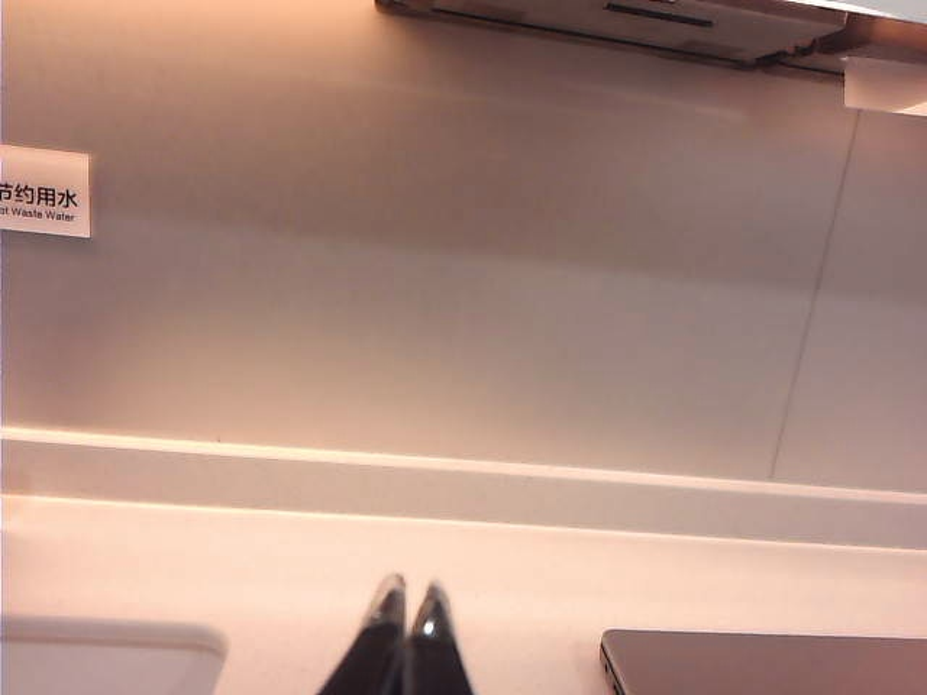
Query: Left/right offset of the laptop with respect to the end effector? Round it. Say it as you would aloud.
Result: right: seven inches
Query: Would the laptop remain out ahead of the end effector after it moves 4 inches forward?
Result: yes
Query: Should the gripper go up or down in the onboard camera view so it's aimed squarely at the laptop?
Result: down
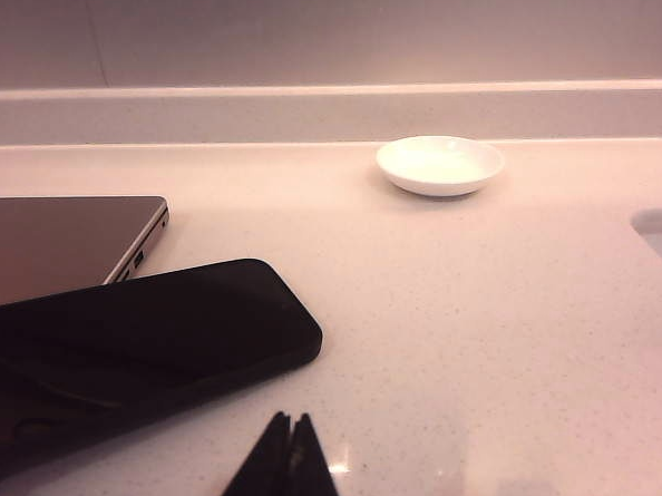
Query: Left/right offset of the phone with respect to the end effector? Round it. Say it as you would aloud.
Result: left: three inches
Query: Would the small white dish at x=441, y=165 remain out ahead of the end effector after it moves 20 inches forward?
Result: no
